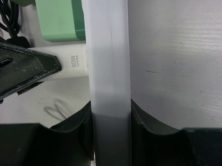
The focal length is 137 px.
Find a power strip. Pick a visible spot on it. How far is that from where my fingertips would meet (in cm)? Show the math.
Where the fingertips would meet: pixel (112, 101), depth ~ 14.9 cm
Power strip: pixel (109, 52), depth ~ 9.4 cm
Forward = object depth - fingertip depth = 9.4 - 14.9 = -5.5 cm
Right of the fingertips ~ -0.2 cm
Down from the fingertips ~ -4.1 cm
Total distance = sqrt(forward**2 + right**2 + down**2) = sqrt((-5.5)**2 + (-0.2)**2 + (-4.1)**2) = 6.9 cm
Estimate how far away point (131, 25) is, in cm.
15.7
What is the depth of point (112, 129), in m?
0.103
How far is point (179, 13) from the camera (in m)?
0.130
